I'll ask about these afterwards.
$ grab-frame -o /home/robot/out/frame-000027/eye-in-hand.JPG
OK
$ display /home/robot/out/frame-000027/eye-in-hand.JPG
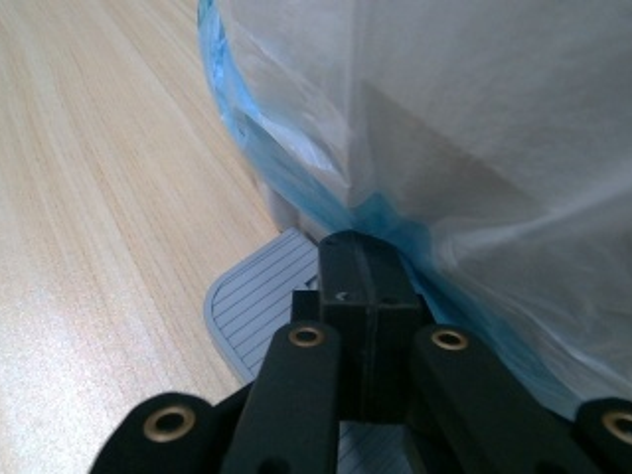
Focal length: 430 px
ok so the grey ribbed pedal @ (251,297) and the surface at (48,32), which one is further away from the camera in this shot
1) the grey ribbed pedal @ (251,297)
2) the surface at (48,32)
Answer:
2
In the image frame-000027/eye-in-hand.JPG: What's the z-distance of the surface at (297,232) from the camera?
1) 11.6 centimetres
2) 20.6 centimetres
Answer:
1
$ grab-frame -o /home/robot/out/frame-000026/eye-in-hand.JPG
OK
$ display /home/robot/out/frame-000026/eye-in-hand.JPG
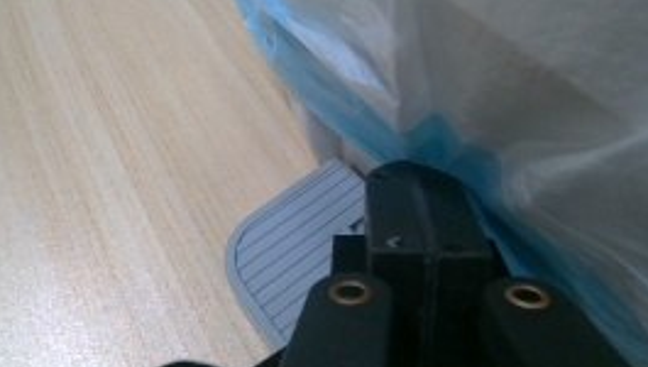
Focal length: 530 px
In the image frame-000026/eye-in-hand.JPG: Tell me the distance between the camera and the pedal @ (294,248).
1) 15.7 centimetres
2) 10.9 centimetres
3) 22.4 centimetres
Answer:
2
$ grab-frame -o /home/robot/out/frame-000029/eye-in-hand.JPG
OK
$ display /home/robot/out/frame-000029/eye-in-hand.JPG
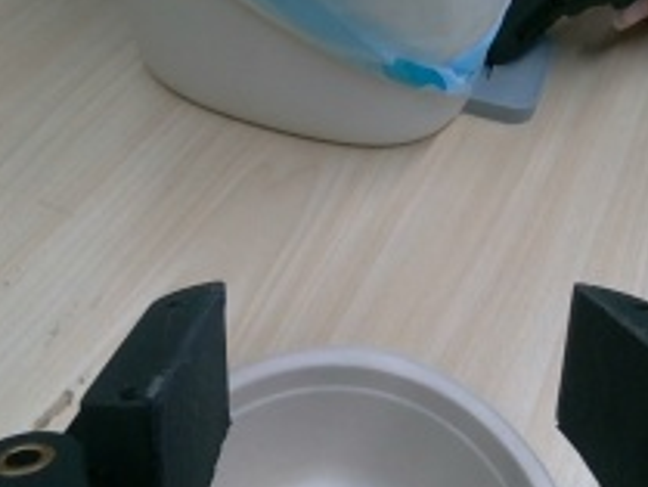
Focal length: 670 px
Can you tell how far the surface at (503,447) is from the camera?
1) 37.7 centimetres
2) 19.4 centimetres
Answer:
2
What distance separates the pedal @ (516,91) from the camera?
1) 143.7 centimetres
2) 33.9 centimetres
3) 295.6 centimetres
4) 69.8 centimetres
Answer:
2
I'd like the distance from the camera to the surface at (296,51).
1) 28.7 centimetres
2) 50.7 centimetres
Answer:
1
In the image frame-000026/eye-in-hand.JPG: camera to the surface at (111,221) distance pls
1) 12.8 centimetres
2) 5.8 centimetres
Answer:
1
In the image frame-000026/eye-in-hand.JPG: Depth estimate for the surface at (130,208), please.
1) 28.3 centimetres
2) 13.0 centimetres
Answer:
2
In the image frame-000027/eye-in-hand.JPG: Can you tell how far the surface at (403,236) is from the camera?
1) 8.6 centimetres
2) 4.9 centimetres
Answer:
1
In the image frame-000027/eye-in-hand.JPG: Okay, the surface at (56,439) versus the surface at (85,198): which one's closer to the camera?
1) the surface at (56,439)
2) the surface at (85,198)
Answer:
1
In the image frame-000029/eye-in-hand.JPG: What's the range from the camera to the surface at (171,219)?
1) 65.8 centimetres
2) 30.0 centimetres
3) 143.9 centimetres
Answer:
2
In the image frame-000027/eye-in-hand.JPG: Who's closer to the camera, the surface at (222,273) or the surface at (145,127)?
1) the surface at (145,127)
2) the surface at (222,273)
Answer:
2
